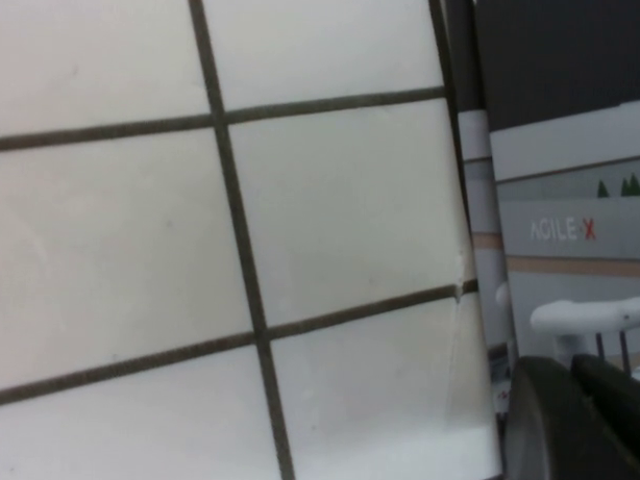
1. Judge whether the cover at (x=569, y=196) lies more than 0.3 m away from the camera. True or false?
False.
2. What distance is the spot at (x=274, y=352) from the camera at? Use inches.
~5.0 in.
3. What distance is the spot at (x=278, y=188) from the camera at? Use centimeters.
~12.6 cm.
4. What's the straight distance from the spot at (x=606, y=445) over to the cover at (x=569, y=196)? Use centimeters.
~5.8 cm.
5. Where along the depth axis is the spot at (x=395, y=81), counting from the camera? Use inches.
~5.1 in.
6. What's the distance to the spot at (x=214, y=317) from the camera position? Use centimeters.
~12.2 cm.
